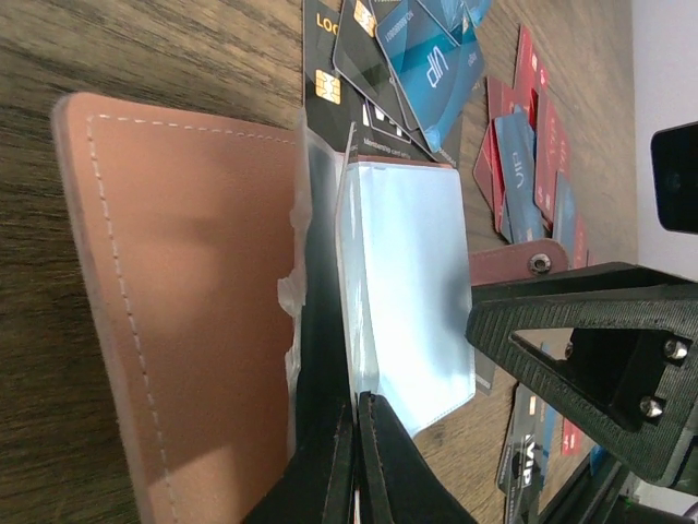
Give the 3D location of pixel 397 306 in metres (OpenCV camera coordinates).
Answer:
(0.015, 0.013, 0.143)

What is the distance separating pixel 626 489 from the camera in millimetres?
435

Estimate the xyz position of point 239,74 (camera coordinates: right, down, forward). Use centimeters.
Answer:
(-3.0, -5.0, 11.1)

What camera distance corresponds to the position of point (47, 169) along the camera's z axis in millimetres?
79

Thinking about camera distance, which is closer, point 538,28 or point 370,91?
point 370,91

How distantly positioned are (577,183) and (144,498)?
0.391 metres

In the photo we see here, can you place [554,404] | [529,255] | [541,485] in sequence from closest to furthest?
[554,404]
[529,255]
[541,485]

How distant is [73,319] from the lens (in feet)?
0.267

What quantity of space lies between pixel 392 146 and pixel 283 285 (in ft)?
0.256

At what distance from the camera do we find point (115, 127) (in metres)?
0.082

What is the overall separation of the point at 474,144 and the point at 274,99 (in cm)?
13.1

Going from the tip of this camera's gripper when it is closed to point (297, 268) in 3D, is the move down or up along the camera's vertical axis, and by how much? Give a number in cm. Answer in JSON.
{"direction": "up", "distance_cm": 3.4}

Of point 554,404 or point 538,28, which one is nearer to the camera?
point 554,404

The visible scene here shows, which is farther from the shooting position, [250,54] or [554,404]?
[554,404]

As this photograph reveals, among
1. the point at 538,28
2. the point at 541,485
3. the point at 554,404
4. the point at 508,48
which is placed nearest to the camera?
the point at 554,404

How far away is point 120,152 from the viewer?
8.2 centimetres

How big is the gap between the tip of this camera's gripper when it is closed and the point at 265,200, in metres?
0.058

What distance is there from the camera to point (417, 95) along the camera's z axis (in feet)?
0.563

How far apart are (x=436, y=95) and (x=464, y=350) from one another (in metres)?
0.108

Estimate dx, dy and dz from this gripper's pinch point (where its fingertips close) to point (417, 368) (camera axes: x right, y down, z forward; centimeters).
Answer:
(2.2, 0.1, 5.5)

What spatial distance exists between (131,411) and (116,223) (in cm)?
3.6

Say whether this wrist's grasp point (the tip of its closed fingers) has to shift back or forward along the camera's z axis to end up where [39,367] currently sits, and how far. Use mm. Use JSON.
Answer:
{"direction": "back", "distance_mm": 18}

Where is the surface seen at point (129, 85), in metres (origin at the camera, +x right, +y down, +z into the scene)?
(-0.048, -0.038, 0.090)

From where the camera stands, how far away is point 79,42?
3.27 inches

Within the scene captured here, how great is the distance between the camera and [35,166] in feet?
0.253

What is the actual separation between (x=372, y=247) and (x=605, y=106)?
470 millimetres

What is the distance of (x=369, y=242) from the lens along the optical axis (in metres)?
0.133
